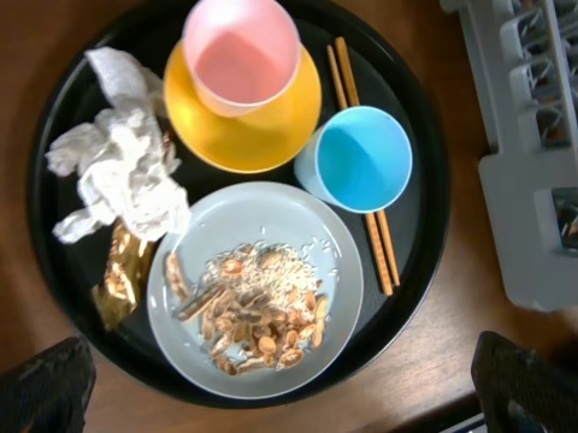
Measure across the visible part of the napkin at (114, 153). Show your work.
Physical size: about 13.4 cm
Edge pixels: (104, 47), (121, 219)
Size in the image = sqrt((121 - 104)^2 + (219 - 47)^2) = 173 px
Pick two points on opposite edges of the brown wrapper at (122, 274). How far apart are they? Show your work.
Physical size: about 7.8 cm
Edge pixels: (104, 327), (136, 237)
Size in the image = sqrt((136 - 104)^2 + (327 - 237)^2) = 96 px
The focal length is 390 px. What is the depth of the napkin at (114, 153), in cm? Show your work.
Depth = focal length * physical size / size in the image = 390 * 13.4 / 173 = 30.2 cm
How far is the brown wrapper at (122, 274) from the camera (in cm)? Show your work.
Depth = focal length * physical size / size in the image = 390 * 7.8 / 96 = 31.7 cm
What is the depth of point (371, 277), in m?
0.384
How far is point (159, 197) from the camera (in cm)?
29.0
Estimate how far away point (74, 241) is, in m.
0.287
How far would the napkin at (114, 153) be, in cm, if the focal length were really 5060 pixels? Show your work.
Depth = focal length * physical size / size in the image = 5060 * 13.4 / 173 = 391.9 cm
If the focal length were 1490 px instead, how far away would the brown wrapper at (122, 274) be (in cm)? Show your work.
Depth = focal length * physical size / size in the image = 1490 * 7.8 / 96 = 121.1 cm
